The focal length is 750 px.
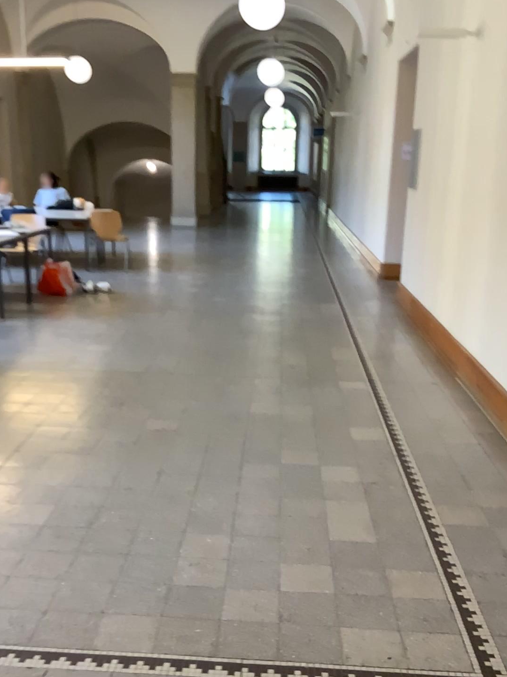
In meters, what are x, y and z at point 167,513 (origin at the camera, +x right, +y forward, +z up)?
(-0.38, 3.28, -0.77)

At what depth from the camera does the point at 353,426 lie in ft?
14.5

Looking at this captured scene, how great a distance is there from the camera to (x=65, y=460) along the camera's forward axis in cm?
379

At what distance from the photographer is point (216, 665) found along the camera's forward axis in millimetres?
2271

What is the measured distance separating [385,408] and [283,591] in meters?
2.18

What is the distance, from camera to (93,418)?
440 cm

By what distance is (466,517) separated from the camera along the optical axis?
10.9ft

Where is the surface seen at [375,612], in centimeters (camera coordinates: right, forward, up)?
(42, 259, -95)

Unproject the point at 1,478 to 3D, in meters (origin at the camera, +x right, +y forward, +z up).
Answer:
(-1.21, 3.55, -0.67)

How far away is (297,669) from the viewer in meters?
2.27

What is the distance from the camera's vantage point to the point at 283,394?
494cm

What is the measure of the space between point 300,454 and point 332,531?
0.86 meters

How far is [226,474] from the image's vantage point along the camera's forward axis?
370 cm

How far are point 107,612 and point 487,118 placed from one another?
398cm

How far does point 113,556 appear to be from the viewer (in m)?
2.90
